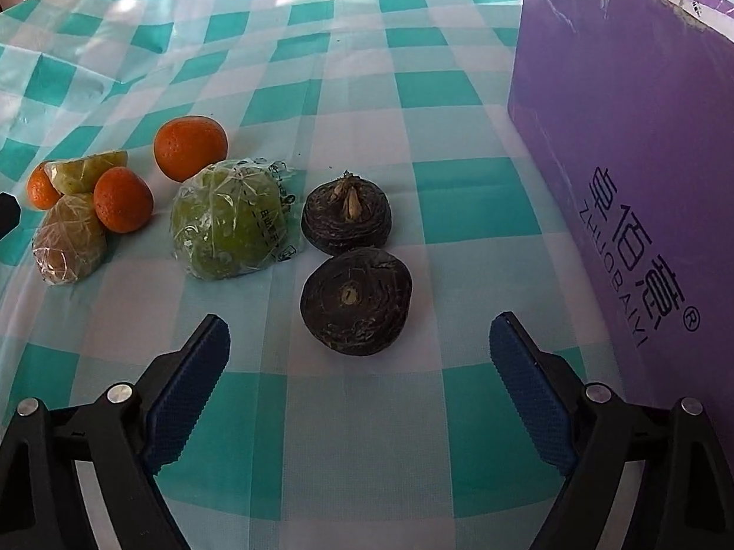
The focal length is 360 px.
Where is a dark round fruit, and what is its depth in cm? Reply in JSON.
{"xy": [356, 298], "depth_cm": 12.0}
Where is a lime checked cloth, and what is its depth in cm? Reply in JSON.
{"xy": [350, 32], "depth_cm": 34.7}
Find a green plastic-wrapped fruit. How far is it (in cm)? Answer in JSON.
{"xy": [228, 213], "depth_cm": 14.1}
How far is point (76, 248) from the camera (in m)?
0.156
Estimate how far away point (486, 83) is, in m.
0.251
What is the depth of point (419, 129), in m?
0.216
